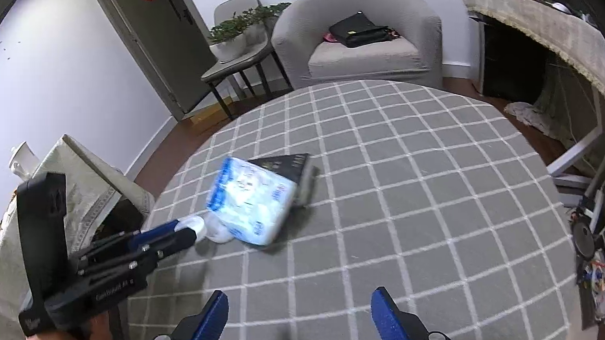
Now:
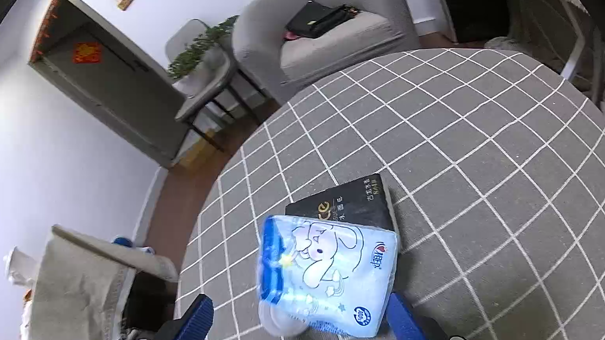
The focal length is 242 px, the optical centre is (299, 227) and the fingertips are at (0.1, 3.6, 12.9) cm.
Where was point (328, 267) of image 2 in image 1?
[251, 195]
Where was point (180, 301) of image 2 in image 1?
[153, 216]
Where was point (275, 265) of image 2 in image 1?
[223, 187]
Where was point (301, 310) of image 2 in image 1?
[227, 219]
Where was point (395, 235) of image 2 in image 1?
[294, 185]
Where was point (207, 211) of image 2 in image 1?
[197, 155]
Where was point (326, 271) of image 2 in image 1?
[249, 197]
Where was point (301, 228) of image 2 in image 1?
[244, 168]
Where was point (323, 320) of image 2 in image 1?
[237, 229]
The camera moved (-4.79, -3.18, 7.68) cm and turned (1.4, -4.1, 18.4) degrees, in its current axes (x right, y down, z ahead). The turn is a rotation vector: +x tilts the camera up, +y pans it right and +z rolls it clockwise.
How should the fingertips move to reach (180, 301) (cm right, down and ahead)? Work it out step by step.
In image 1: (153, 216)
Lens distortion: too large to triangulate
Depth ≈ 23.5 cm
Right of the camera ≈ -13.1 cm
Down from the camera ≈ 8.2 cm
From the fingertips = (right, down, depth) − fingertips = (-13.1, 8.2, 23.5) − (0.1, 3.6, 12.9) = (-13.2, 4.6, 10.6) cm
Between the fingers? no
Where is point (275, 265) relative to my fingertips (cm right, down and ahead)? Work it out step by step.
In image 1: (223, 187)
Lens distortion: small
Corrected for the turn = (223, 187) rotated by (-1.4, 4.1, -18.4) degrees = (234, 216)
Shift in y = 216 − 265 = -49 px
Pixels from centre = 216 − 227 = -11 px
Depth = (focal length × move down − pixels from centre × move ahead) / shift = (242 × (-3.18) − (-11) × 7.68) / (-49) = (-769.56 − (-84.48)) / (-49) = -685.08 / (-49) = 14.0 cm
Right of the camera = (x − centre x) × depth / focal length = (275 − 299) × 14.0 / 242 = -1.4 cm
Down from the camera = (y − centre y) × depth / focal length = (265 − 227) × 14.0 / 242 = 2.2 cm
From the fingertips = (right, down, depth) − fingertips = (-1.4, 2.2, 14.0) − (0.1, 3.6, 12.9) = (-1.5, -1.4, 1.1) cm
Between the fingers? maybe
